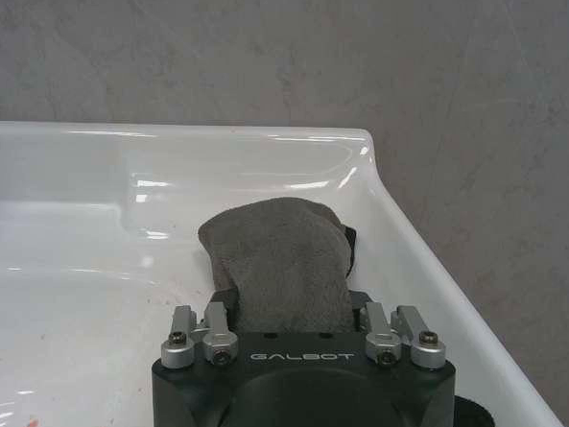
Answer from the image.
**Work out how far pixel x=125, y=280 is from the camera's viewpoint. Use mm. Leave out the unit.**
266

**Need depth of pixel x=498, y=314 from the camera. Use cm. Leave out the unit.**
51.0

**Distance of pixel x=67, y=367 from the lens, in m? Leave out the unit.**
0.271

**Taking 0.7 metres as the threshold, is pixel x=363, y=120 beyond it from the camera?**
No.

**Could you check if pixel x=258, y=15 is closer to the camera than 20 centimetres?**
No.

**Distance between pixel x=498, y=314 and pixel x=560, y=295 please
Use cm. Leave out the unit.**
8.2

